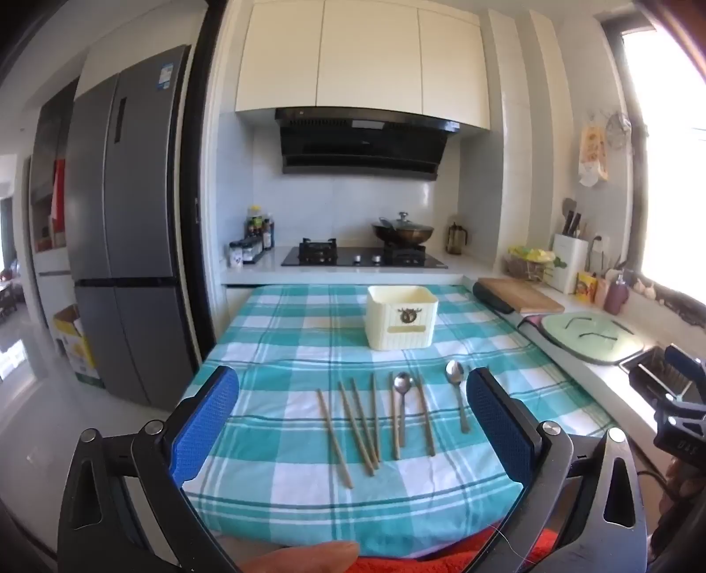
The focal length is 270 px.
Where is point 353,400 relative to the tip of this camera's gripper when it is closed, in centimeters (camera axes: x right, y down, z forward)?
(0.5, 16.6, 34.5)

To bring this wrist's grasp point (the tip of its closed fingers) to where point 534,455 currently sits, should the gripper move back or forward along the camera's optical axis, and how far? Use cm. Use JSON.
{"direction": "back", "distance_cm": 7.4}

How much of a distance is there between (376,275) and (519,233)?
2.531 ft

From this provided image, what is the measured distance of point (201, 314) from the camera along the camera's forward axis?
100.3cm

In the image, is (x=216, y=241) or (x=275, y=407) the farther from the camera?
(x=216, y=241)

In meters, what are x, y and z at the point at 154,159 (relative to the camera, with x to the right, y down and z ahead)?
(-0.784, -0.529, 0.784)

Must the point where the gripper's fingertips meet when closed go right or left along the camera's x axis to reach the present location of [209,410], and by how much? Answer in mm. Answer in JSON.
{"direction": "left", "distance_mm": 51}

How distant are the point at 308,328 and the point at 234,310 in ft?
1.683

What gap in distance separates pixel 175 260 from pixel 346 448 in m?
0.968

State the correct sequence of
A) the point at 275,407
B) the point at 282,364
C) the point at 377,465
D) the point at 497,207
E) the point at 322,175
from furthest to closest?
the point at 322,175 > the point at 497,207 > the point at 282,364 > the point at 275,407 > the point at 377,465

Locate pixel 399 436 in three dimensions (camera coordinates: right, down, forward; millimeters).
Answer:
(79, 232, 389)

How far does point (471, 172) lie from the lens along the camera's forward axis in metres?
1.351

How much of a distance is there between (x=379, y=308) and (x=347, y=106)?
0.970 meters

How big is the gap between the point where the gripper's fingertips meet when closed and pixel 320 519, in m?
0.268

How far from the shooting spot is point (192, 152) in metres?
0.786

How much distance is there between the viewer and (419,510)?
25.3cm

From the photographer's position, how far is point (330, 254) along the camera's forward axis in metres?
1.276

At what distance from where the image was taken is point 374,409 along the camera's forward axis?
45.1 centimetres

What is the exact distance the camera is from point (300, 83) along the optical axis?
0.957 meters

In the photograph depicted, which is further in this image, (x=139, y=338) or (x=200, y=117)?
(x=139, y=338)

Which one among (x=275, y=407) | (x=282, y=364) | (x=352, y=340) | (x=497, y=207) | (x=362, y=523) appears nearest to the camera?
(x=362, y=523)

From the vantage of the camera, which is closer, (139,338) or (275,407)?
(275,407)

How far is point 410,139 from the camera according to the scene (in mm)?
1247

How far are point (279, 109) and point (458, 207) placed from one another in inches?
46.11

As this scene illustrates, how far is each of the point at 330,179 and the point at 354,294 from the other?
32.01 inches

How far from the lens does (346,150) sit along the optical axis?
4.240ft

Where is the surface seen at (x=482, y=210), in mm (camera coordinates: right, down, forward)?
(697, -429, 1276)
